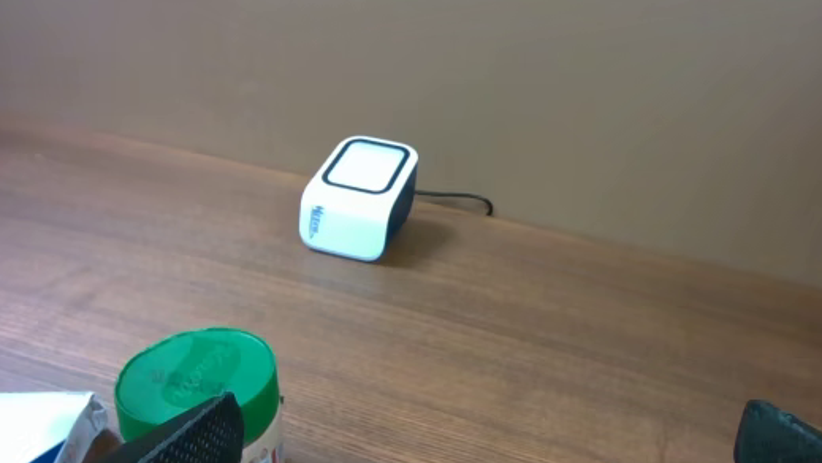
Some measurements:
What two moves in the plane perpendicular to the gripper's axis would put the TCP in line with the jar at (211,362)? 13.0 centimeters to the left and 8.1 centimeters down.
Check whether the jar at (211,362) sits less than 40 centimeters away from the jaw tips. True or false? True.
